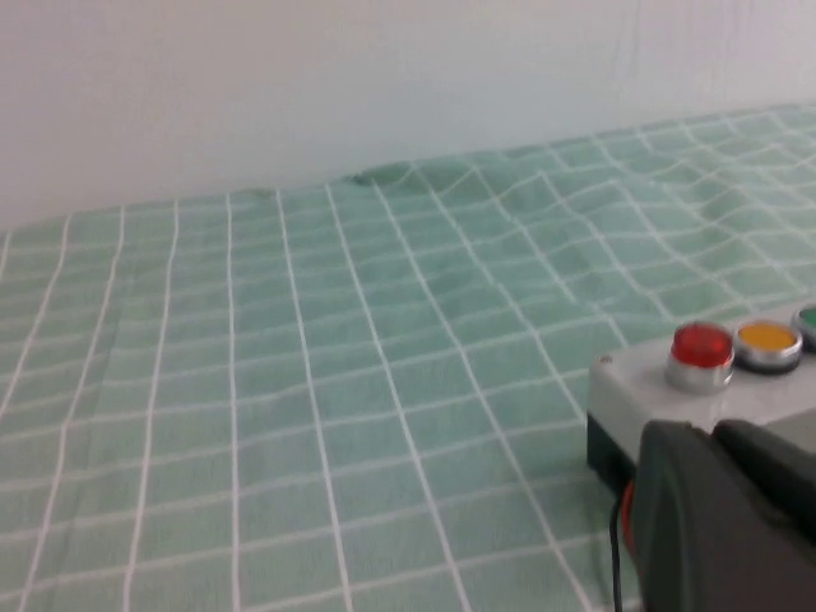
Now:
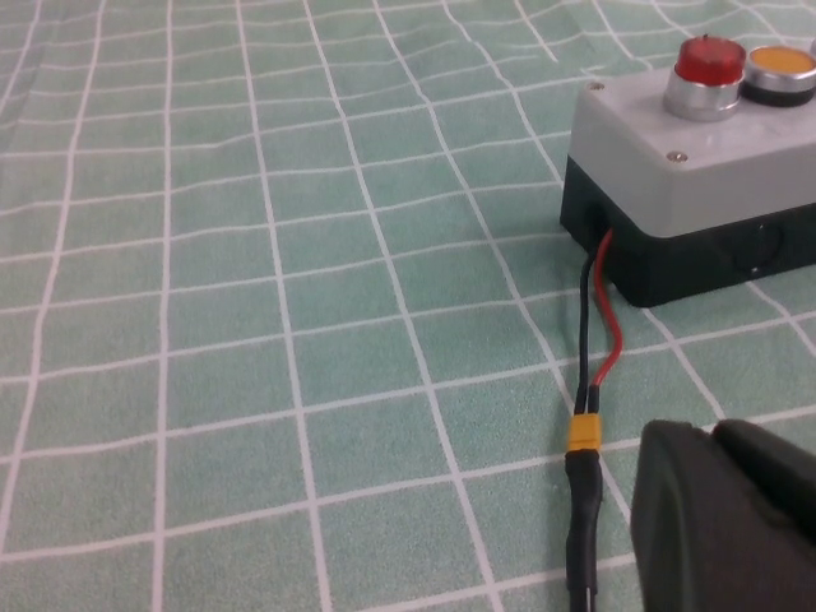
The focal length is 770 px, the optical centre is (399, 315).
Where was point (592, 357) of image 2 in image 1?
[626, 604]
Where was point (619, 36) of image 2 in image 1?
[626, 270]
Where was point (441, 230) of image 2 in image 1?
[479, 474]
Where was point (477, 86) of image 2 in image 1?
[502, 326]
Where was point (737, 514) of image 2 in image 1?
on the gripper
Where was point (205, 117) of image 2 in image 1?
[265, 369]
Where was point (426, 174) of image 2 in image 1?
[462, 416]
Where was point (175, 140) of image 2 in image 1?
[239, 394]
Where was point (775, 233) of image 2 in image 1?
hidden
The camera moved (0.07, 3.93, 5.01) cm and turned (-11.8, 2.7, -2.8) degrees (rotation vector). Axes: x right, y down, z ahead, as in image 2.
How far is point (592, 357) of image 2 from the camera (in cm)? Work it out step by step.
Match in image 1: (626, 604)
Lens distortion: small
With the camera's turn undone = (626, 604) rotated by (11.8, -2.7, 2.8) degrees = (566, 441)
Shift in y = 441 − 357 = 84 px
Pixels from centre = 441 − 315 = 126 px
Depth = (focal length × move down − pixels from centre × move ahead) / shift = (770 × 3.93 − 126 × 5.01) / 84 = (3026.1 − 631.26) / 84 = 2394.84 / 84 = 28.5 cm
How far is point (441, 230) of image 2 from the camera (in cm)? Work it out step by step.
Match in image 1: (479, 474)
Lens distortion: small
With the camera's turn undone = (479, 474) rotated by (11.8, -2.7, 2.8) degrees = (437, 316)
Shift in y = 316 − 230 = 86 px
Pixels from centre = 316 − 315 = 1 px
Depth = (focal length × move down − pixels from centre × move ahead) / shift = (770 × 3.93 − 1 × 5.01) / 86 = (3026.1 − 5.01) / 86 = 3021.09 / 86 = 35.1 cm
